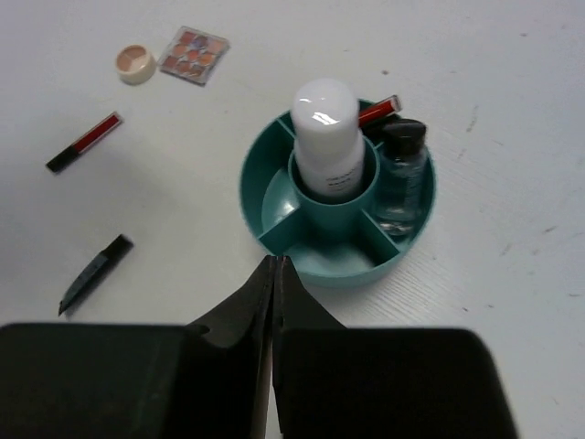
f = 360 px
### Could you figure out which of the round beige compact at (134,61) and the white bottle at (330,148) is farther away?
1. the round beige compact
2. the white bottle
1

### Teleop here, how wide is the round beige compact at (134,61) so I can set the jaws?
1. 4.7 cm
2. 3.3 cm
1

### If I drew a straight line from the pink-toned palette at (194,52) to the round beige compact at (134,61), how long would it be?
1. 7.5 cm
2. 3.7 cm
1

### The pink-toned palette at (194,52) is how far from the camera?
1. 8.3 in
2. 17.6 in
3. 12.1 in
2

